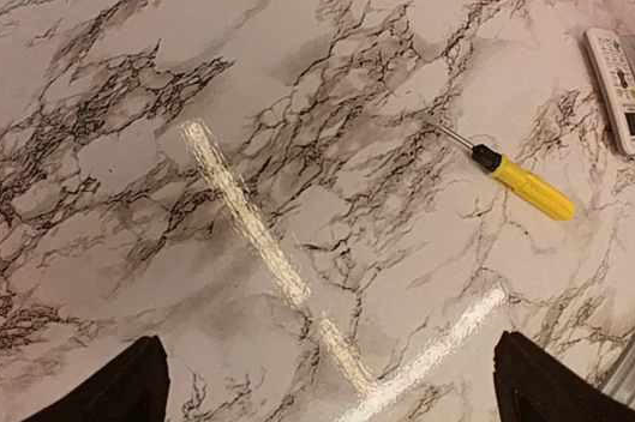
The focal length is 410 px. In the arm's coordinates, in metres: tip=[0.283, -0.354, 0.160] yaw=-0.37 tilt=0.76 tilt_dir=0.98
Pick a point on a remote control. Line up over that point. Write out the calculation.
Remote control: at (605, 53)
Going straight down, the gripper lands at: (283, 316)
Offset right in the image ≈ 0.299 m
Offset up in the image ≈ 0.210 m
Image right, in the arm's axes = (cos(yaw), sin(yaw)) = (cos(-0.37), sin(-0.37)) = (0.932, -0.362)
Image up, in the arm's axes = (-sin(yaw), cos(yaw)) = (0.362, 0.932)
Move = offset right * image right + offset up * image up = 0.299 * (0.932, -0.362) + 0.210 * (0.362, 0.932) = (0.355, 0.087) m
New position = tip + move = (0.283, -0.354) + (0.355, 0.087) = (0.638, -0.267) m
Distance to move = sqrt(0.355^2 + 0.087^2) = 0.366 m
Lined up before the move (within 0.02 m)? 0.366 >= 0.02, so no
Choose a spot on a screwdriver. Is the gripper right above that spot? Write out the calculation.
Screwdriver: at (528, 186)
Going straight down, the gripper lands at: (283, 316)
Offset right in the image ≈ 0.175 m
Offset up in the image ≈ 0.081 m
Image right, in the arm's axes = (cos(yaw), sin(yaw)) = (cos(-0.37), sin(-0.37)) = (0.932, -0.362)
Image up, in the arm's axes = (-sin(yaw), cos(yaw)) = (0.362, 0.932)
Move = offset right * image right + offset up * image up = 0.175 * (0.932, -0.362) + 0.081 * (0.362, 0.932) = (0.192, 0.012) m
New position = tip + move = (0.283, -0.354) + (0.192, 0.012) = (0.475, -0.342) m
Distance to move = sqrt(0.192^2 + 0.012^2) = 0.192 m
Lined up (within 0.02 m)? 0.192 >= 0.02, so no
